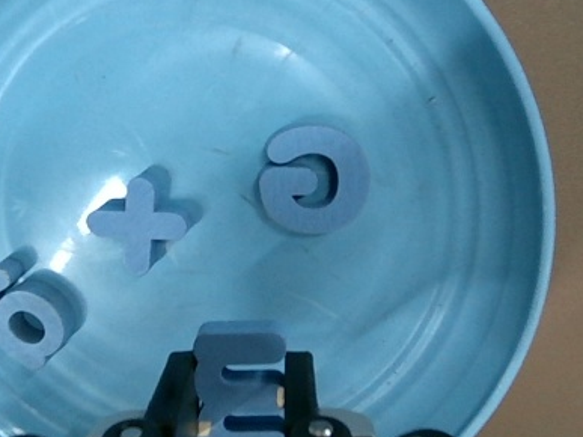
(1) how far away is point (x=223, y=39) from the camera in this shot
Solution: 16.4 centimetres.
(2) how far away is point (x=485, y=213) from the camera in this shot
Solution: 16.7 centimetres.
(3) how far away is point (x=559, y=235) from the camera in this shot
Solution: 18.3 centimetres.
